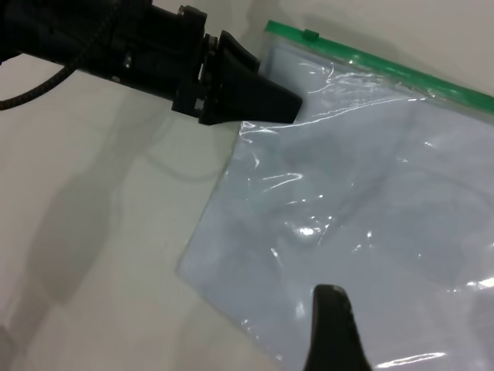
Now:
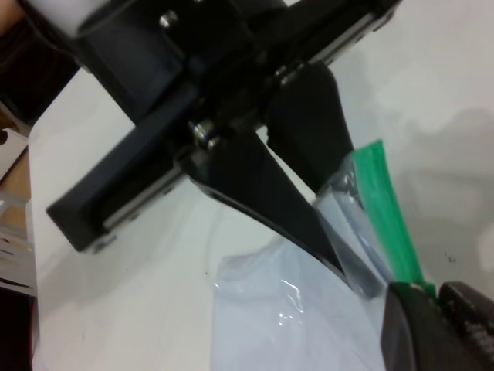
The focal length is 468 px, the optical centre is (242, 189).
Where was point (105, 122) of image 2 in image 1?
[25, 172]
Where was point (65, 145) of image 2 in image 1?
out of view
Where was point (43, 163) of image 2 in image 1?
out of view
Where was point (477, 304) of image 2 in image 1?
on the gripper
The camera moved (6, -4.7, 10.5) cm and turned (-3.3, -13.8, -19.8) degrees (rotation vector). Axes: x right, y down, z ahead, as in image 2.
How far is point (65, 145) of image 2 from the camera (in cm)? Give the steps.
In image 1: out of view, so can't triangulate
Depth by eye ≈ 58.6 cm
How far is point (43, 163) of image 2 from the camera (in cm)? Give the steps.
In image 1: out of view, so can't triangulate
Depth by eye ≈ 60.9 cm
